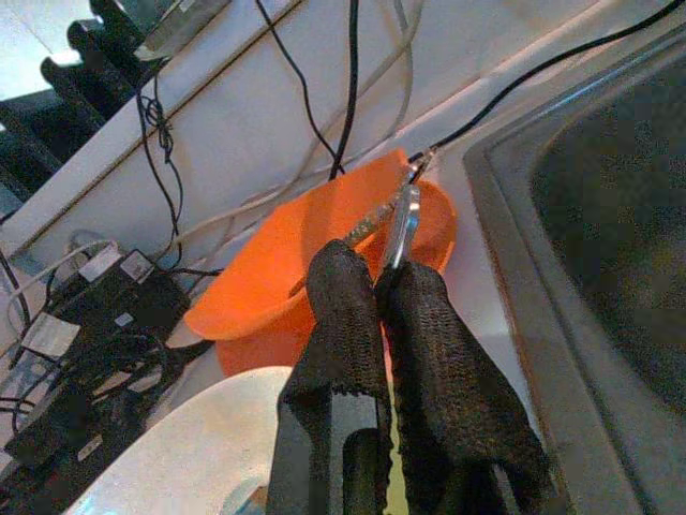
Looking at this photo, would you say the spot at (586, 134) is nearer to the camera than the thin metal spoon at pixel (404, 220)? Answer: no
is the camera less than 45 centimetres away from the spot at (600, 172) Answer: yes
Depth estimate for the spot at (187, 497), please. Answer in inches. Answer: 7.3 inches
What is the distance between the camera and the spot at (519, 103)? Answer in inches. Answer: 16.1 inches
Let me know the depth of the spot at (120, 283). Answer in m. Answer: 0.512 metres
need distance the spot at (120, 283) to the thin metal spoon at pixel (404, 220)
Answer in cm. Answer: 50.5 centimetres
